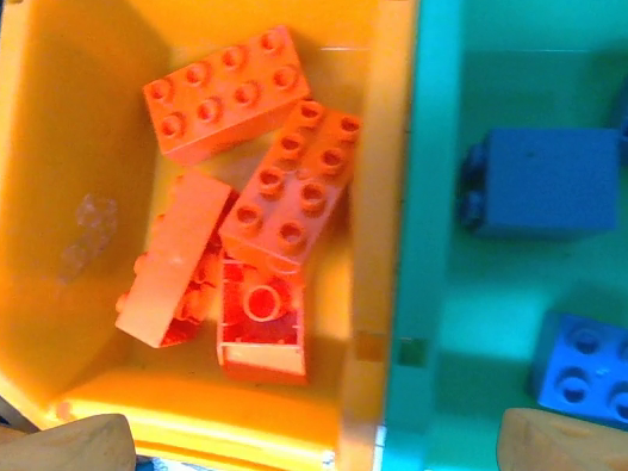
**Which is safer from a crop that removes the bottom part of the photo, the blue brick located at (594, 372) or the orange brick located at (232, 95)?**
The orange brick

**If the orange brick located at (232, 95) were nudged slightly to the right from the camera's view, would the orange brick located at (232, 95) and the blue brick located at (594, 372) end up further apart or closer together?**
Closer together

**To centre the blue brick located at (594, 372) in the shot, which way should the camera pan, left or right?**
Right

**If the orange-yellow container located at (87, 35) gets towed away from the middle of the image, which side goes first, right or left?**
Left

